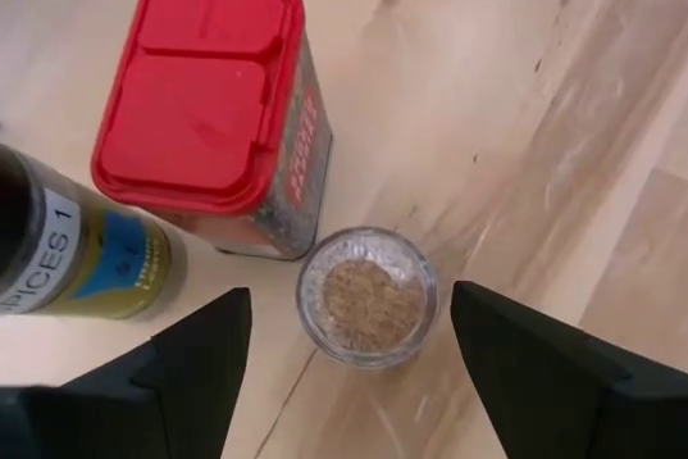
the taller dark-lidded jar at (13, 235) from gripper fingertips - 8.2 centimeters
the red tin at (215, 119) horizontal side vs hand - left
Gripper-view vertical move to the red tin at (215, 119) - up
